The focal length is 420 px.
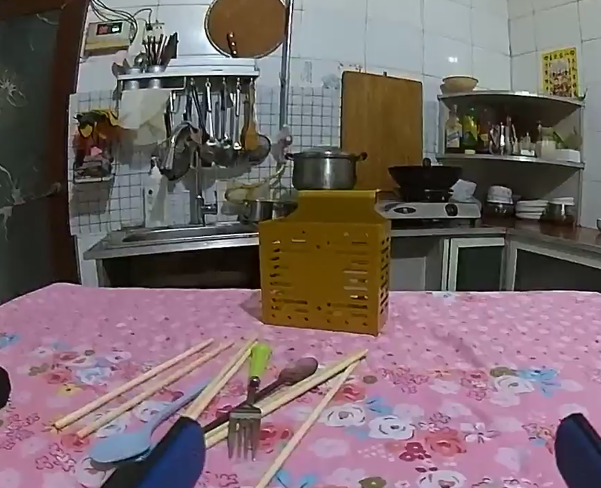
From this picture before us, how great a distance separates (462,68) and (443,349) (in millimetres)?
2066

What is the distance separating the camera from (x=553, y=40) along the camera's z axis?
1.79 meters

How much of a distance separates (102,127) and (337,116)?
1.03 m

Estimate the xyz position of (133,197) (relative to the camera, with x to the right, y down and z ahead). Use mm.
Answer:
(-711, -205, 1693)

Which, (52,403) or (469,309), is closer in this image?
(52,403)

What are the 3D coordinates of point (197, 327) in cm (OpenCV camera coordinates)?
(-12.9, 9.9, 51.0)

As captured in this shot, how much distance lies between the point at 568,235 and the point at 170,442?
163.8cm

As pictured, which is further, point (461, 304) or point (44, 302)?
point (44, 302)

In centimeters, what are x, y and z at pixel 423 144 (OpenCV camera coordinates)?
(60.5, -51.5, 204.3)

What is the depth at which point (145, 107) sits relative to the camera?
1511 millimetres

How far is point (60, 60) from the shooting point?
1.50 meters

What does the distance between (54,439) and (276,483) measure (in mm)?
184

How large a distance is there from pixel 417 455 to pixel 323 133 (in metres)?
1.76

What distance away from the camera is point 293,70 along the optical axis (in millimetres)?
1805

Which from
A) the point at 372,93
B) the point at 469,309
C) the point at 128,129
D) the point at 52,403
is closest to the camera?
the point at 52,403

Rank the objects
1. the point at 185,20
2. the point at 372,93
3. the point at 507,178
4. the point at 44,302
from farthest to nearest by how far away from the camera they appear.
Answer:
the point at 507,178, the point at 372,93, the point at 185,20, the point at 44,302

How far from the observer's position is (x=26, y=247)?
1591mm

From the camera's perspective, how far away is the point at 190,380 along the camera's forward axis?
1.233 feet

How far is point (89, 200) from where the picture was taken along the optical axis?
5.384 ft

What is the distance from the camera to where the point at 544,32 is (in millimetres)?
1847

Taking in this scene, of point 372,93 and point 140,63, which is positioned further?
point 372,93

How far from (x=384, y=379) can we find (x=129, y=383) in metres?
0.24

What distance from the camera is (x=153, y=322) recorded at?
538mm
